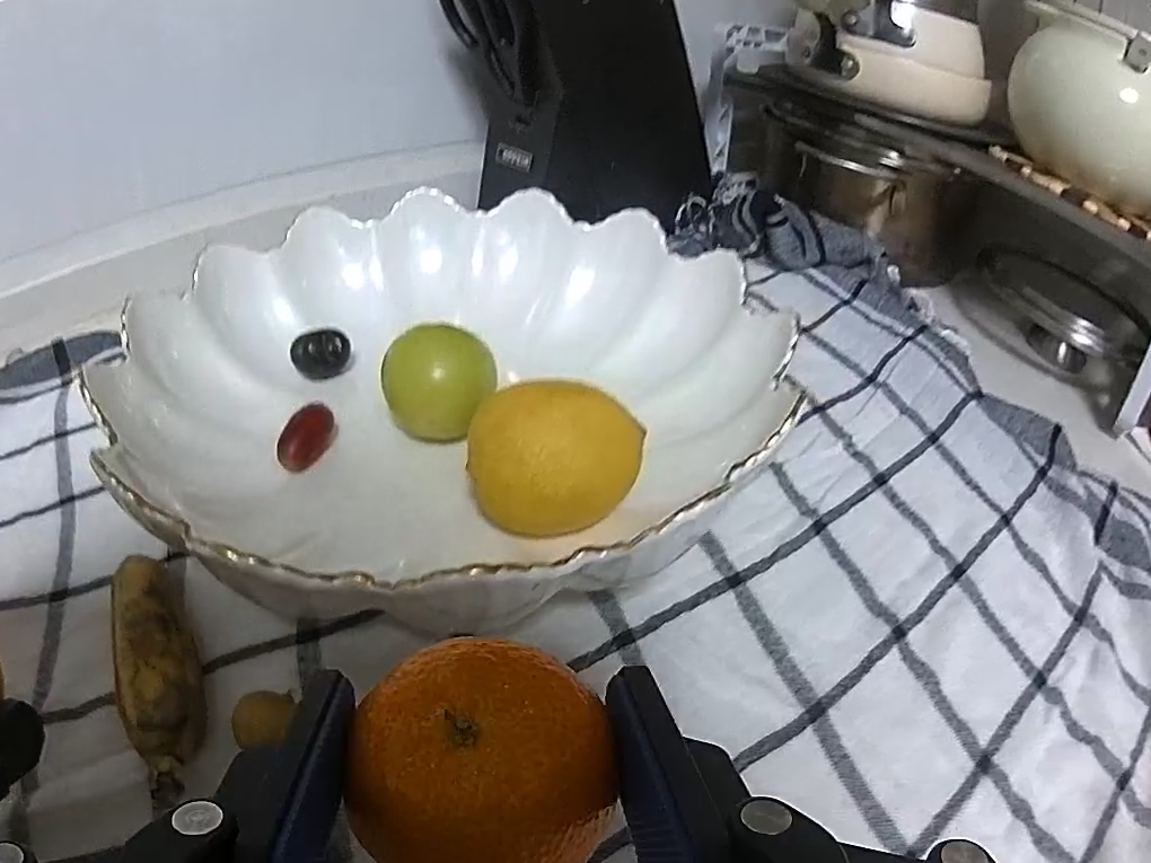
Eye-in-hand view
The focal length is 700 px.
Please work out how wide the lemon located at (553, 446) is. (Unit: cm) 6.0
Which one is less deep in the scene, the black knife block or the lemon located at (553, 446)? lemon
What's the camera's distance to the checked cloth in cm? 22.4
